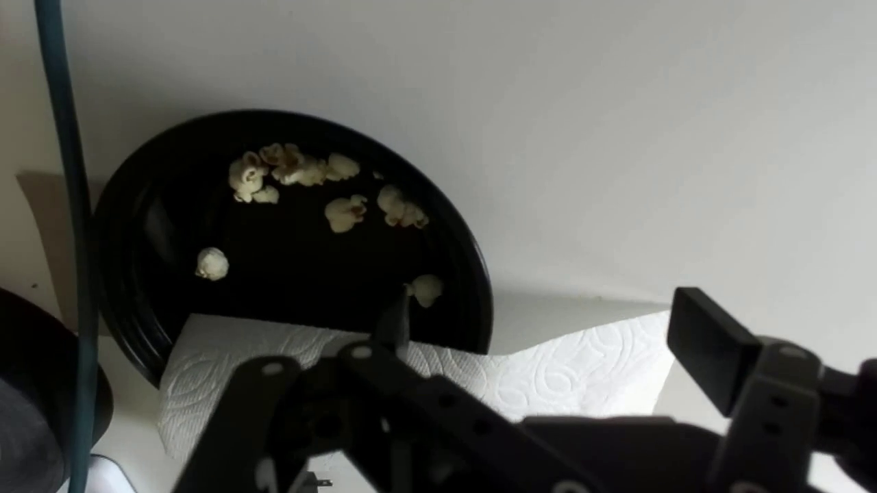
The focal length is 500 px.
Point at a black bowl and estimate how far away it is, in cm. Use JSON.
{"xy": [318, 278], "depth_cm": 26.9}
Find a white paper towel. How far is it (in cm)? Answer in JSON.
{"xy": [592, 374], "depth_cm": 26.5}
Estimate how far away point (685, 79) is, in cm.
21.3
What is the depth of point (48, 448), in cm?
29.2
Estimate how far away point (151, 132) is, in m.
0.242
